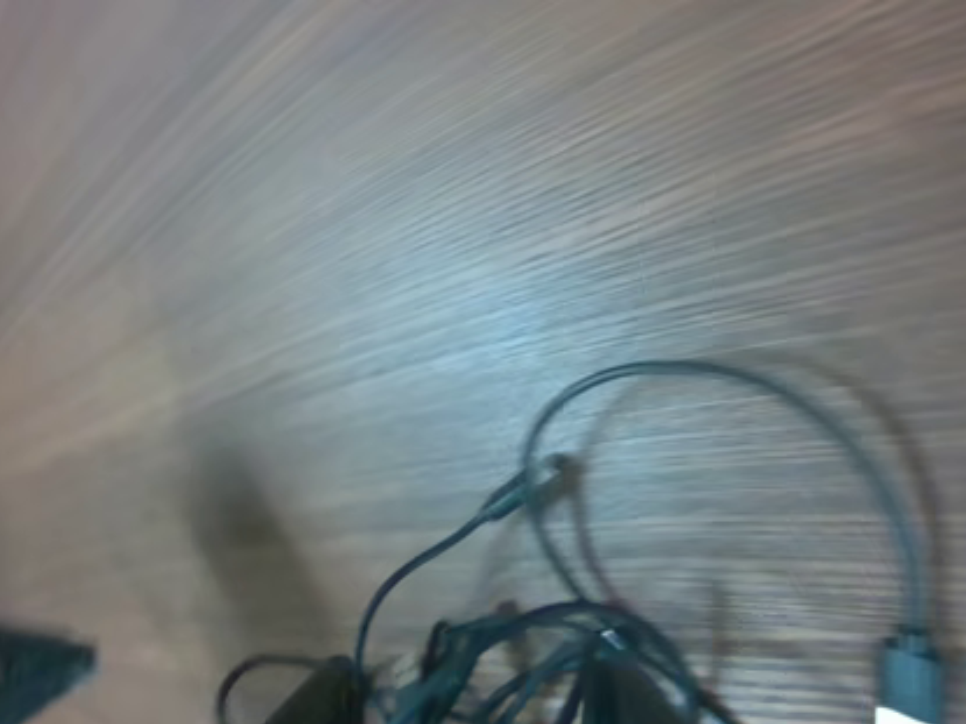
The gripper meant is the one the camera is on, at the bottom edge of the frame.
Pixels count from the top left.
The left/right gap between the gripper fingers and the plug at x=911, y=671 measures four inches to the right.
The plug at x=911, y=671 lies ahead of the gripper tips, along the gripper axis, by three inches.
